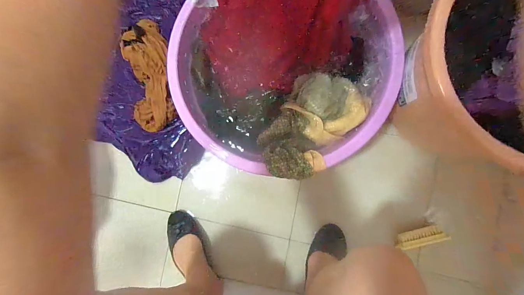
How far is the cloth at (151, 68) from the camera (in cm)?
63.1
